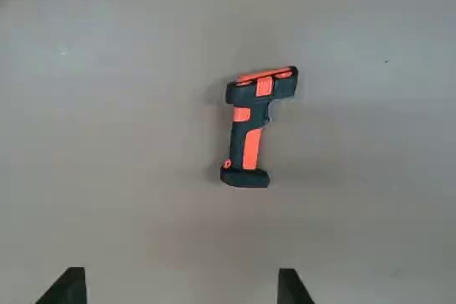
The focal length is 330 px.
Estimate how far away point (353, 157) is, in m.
0.545
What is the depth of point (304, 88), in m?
0.512
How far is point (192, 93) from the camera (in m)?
0.505
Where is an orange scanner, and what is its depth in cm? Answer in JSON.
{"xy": [255, 125], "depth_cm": 49.0}
